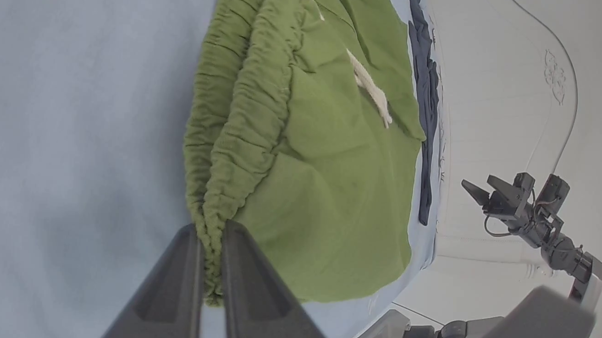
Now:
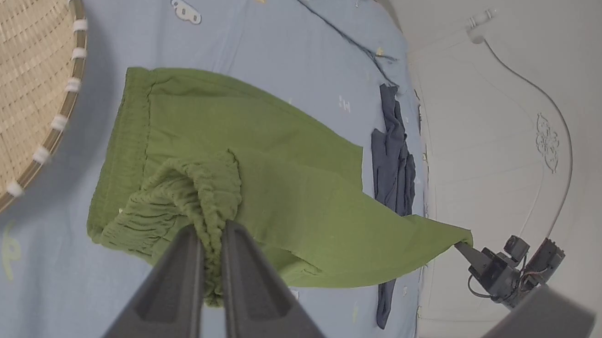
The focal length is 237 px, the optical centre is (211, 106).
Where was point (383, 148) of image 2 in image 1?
[416, 41]
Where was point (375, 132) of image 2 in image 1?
[410, 23]
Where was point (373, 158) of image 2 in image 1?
[412, 44]
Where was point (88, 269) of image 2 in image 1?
out of view
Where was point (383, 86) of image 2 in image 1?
out of view
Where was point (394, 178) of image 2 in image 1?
[426, 73]
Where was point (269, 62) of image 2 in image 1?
out of view
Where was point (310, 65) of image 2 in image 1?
out of view
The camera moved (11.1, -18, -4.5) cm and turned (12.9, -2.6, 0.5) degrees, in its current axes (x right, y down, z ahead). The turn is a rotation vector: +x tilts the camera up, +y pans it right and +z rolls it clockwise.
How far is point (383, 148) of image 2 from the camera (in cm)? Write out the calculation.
Match in image 1: (416, 41)
Lens distortion: too large to triangulate
Depth by eye ~ 54.7 cm
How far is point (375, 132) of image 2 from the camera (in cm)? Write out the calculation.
Match in image 1: (410, 23)
Lens distortion: too large to triangulate
Depth by eye ~ 55.1 cm
